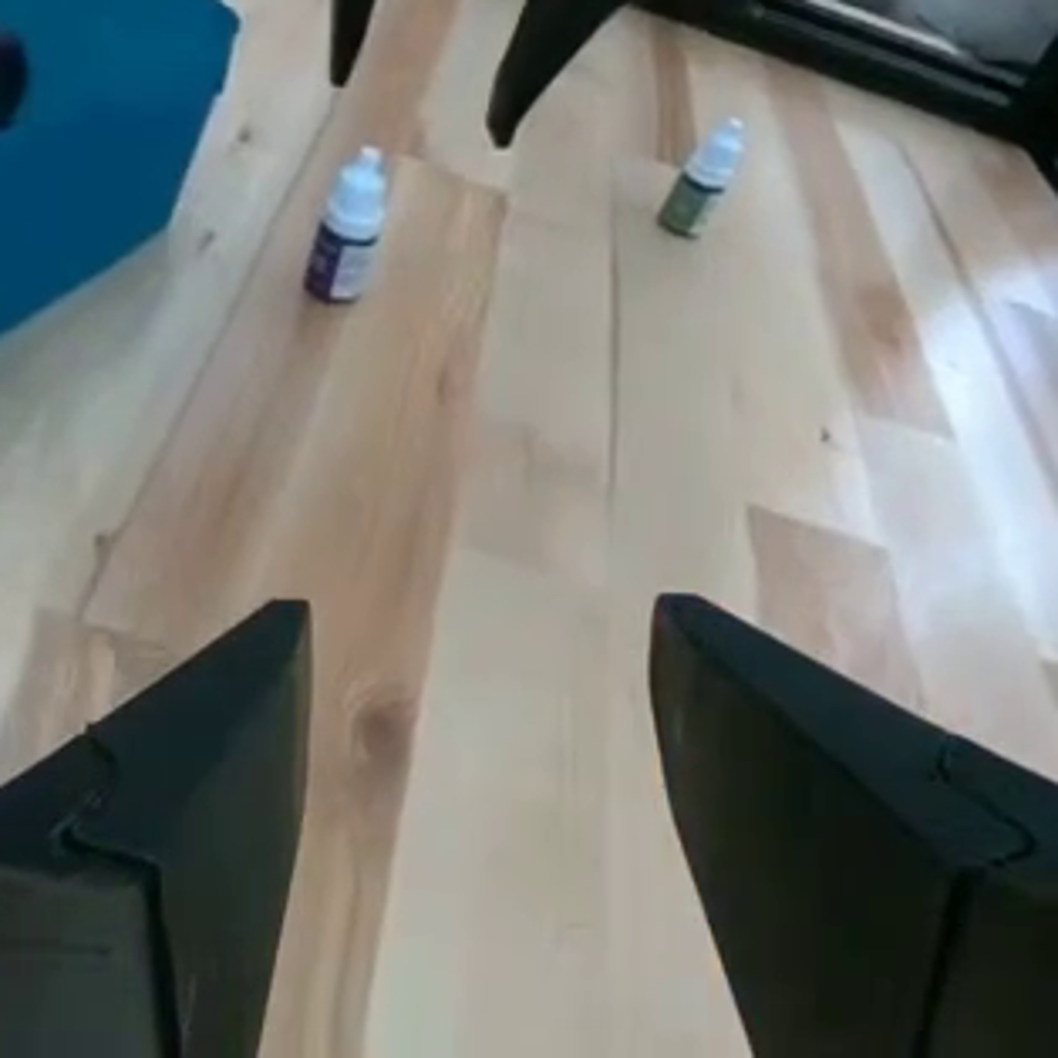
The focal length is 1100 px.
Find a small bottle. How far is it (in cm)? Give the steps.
Position in the image: (702, 180)
Edges: (671, 232), (740, 124)
Span in the image = √((740 - 671)² + (232 - 124)²) = 128 px
Real span ≈ 4.9 cm
Depth = focal length · real span / span in the image = 1100 · 4.9 / 128 = 42.1 cm
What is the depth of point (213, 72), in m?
0.313
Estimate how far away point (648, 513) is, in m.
0.313
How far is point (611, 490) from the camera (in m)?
0.316
